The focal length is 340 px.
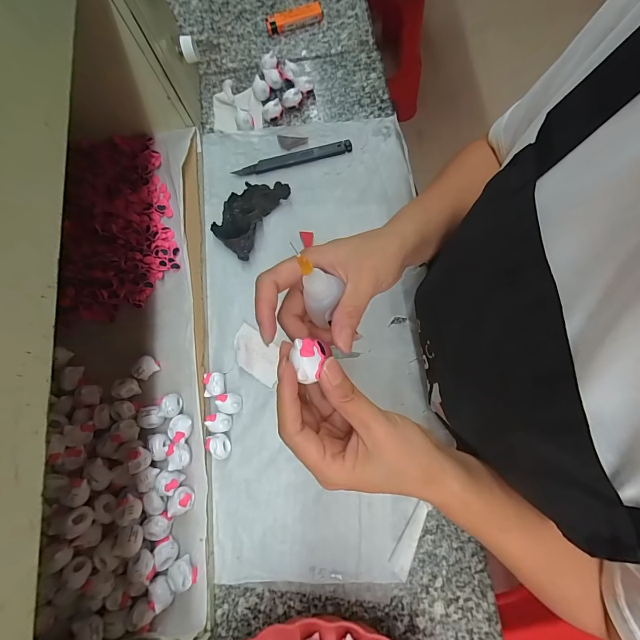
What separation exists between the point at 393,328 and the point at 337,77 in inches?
13.71

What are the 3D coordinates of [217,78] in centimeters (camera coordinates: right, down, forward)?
(-14.2, -33.7, 47.9)

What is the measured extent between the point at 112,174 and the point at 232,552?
0.446m

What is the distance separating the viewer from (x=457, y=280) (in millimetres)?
257

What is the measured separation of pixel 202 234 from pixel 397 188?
23.9 cm

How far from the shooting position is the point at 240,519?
13.48 inches

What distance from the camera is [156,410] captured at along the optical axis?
1.118ft

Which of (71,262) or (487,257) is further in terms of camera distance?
(71,262)

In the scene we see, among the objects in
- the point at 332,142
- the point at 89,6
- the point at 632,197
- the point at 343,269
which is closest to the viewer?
the point at 632,197

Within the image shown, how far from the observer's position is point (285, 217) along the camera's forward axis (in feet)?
1.342

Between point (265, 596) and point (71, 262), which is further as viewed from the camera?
point (71, 262)

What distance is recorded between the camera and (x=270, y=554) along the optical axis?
0.333 meters

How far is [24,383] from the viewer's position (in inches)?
6.16

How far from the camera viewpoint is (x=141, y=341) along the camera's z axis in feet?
1.251

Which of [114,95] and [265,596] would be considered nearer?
[265,596]

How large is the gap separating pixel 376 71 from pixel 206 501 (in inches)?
21.84

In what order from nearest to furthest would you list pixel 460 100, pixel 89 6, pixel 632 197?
pixel 632 197 < pixel 89 6 < pixel 460 100

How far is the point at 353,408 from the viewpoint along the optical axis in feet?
0.651

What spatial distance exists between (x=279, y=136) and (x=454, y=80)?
1.313m

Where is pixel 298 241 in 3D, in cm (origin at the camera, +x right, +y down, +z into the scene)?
(-2.6, -9.3, 40.8)

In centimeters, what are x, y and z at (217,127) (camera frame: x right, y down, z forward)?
(-13.3, -25.0, 44.6)

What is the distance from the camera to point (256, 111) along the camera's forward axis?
0.455 metres

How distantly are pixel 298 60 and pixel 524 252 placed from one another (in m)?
0.436
